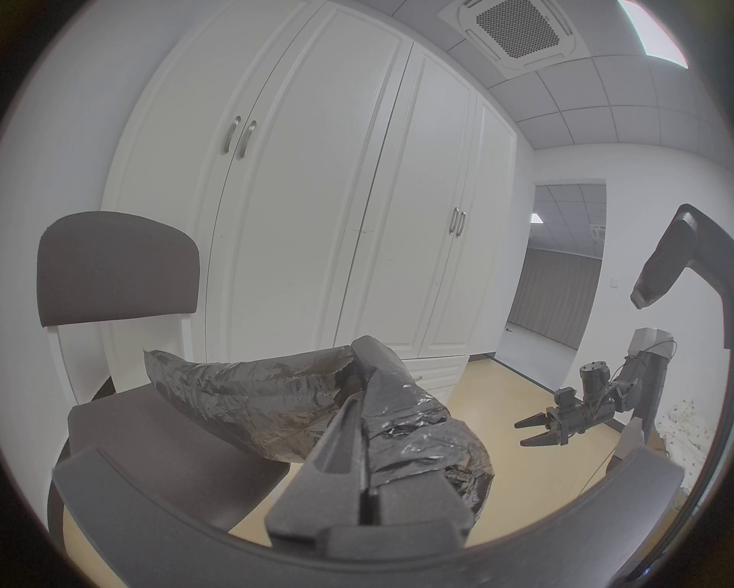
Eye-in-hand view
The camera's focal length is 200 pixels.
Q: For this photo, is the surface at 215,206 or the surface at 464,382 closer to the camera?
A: the surface at 215,206
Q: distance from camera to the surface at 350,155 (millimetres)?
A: about 510 millimetres
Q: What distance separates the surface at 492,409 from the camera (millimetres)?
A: about 1223 millimetres
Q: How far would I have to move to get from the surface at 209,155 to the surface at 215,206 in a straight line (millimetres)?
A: about 140 millimetres
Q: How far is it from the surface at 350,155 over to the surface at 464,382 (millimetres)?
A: about 1882 millimetres
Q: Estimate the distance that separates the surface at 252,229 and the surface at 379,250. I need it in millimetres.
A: about 382 millimetres
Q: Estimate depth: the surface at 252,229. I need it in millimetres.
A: about 461 millimetres
